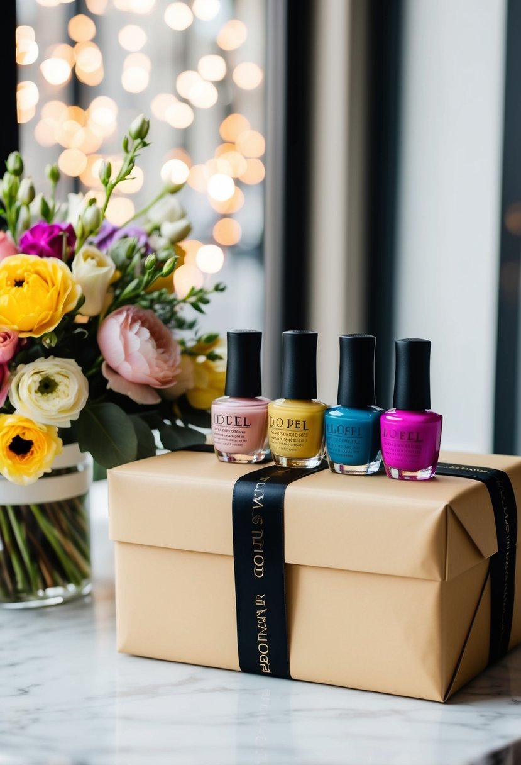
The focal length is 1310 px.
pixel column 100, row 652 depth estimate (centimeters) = 79.9
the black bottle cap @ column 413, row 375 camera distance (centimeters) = 74.0
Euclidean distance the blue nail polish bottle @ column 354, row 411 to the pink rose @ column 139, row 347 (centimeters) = 16.0
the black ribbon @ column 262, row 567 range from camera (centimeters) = 74.0
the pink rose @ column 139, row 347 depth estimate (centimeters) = 84.2
